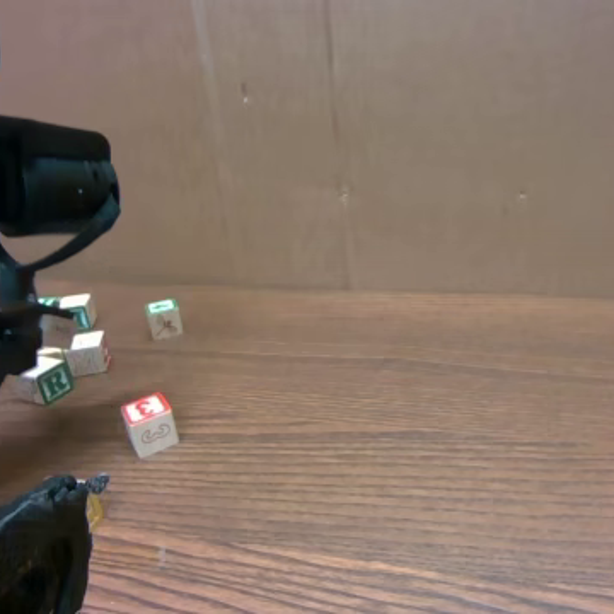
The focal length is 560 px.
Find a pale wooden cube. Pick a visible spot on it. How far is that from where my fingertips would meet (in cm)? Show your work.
Where the fingertips would meet: at (377, 508), depth ≈ 9.5 cm
Pale wooden cube: at (147, 415), depth ≈ 39.5 cm
Forward = object depth - fingertip depth = 39.5 - 9.5 = 30.0 cm
Right of the fingertips ≈ -16.5 cm
Down from the fingertips ≈ 4.4 cm
Distance = √(forward² + right² + down²) = √(30.0² + (-16.5)² + 4.4²) = 34.5 cm
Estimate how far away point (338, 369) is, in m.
0.495
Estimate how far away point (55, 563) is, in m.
0.080
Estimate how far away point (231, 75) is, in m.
0.584
